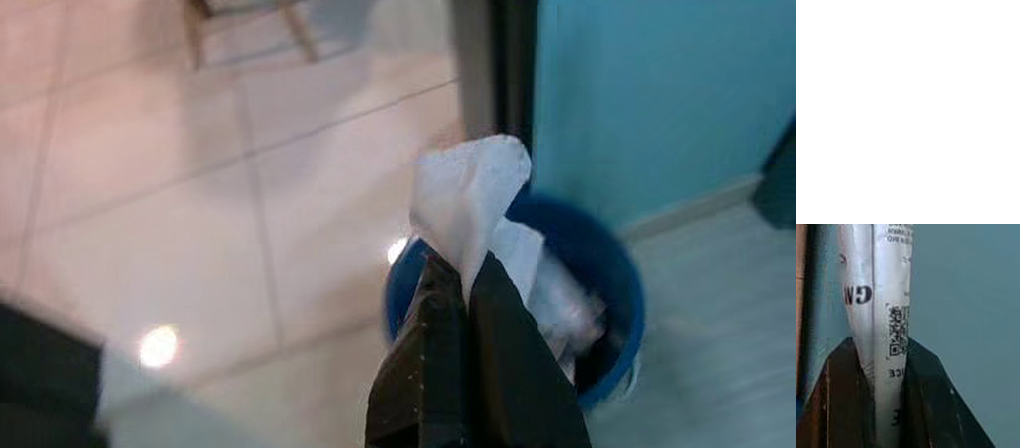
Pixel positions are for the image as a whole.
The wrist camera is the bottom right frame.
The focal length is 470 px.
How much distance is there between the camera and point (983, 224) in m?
0.387

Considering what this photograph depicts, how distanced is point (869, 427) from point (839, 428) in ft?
0.044

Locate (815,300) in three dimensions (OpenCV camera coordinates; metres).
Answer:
(-0.095, -0.036, 0.479)

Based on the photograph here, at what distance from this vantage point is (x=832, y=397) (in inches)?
2.92

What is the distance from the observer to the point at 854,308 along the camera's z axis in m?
0.082

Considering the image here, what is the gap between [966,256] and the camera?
41.3 cm

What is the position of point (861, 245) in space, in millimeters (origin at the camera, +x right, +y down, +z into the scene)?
(-8, -15, 79)

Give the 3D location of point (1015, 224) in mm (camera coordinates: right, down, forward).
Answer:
(83, -88, 383)

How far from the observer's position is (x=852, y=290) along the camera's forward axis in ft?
0.266

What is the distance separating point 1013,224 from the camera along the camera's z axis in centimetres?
38.4

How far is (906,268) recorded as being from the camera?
0.263ft

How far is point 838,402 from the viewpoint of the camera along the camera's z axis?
0.242 feet

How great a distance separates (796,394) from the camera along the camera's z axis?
23.86 inches
